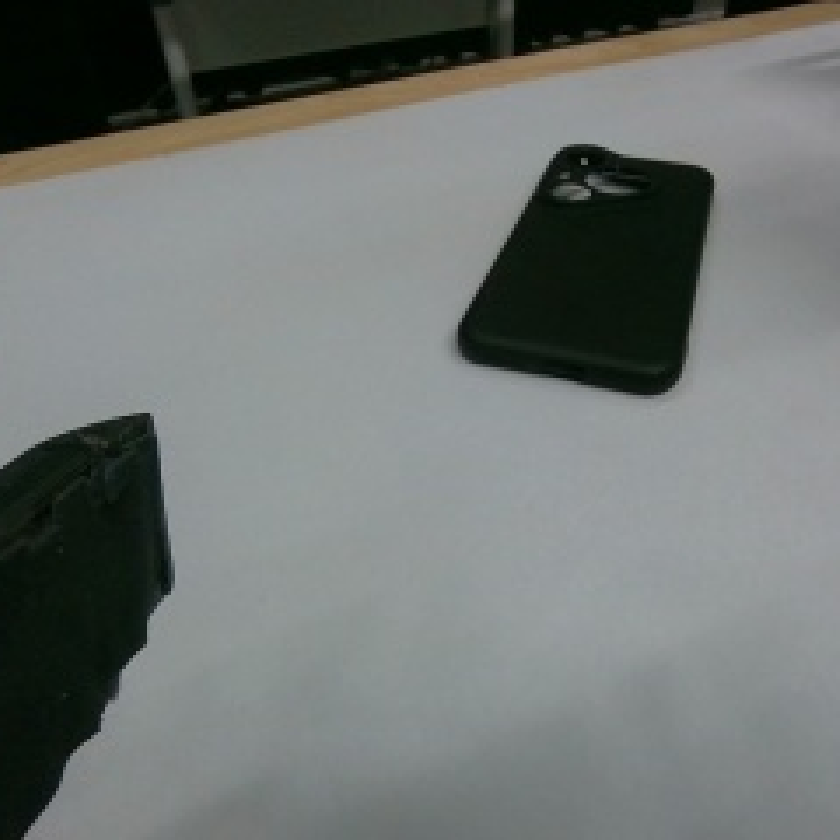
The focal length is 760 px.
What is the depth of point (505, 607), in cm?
19.3
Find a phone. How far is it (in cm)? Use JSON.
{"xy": [586, 302], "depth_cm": 27.4}
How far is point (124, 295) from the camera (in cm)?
29.8
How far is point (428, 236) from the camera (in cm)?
32.9
